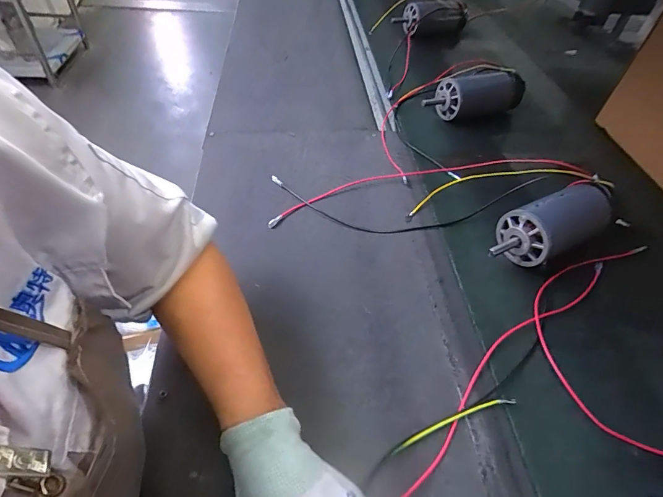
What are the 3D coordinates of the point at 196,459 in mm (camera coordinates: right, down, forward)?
(-124, 194, 361)

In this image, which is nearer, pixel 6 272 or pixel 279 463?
pixel 6 272

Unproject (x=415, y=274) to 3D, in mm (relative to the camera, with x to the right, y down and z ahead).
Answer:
(107, 32, 496)

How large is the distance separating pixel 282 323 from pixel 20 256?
0.932 ft

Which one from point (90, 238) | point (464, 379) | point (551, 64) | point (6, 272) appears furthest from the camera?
point (551, 64)

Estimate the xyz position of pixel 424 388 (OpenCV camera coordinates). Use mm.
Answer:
(94, 142, 397)

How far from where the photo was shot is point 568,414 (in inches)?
15.38

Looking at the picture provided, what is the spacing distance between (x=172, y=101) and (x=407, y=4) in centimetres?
186.2

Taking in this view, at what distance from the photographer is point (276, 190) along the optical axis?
23.44 inches

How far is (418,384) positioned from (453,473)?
8.3 cm

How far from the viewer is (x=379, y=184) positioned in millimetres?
616

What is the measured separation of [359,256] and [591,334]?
28.8 centimetres

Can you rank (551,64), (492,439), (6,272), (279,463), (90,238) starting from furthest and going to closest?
(551,64) → (492,439) → (279,463) → (90,238) → (6,272)

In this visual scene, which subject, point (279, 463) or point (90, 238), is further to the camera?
point (279, 463)

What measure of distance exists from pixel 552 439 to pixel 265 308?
12.43 inches

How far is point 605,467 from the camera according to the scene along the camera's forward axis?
1.194 ft

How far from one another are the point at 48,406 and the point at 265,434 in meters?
0.129

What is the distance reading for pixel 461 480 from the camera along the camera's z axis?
0.342 meters

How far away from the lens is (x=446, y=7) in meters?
1.041

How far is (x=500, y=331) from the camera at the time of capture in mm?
442

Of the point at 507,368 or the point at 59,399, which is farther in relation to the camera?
the point at 507,368

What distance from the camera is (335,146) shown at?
68.5cm

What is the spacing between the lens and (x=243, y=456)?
0.831ft
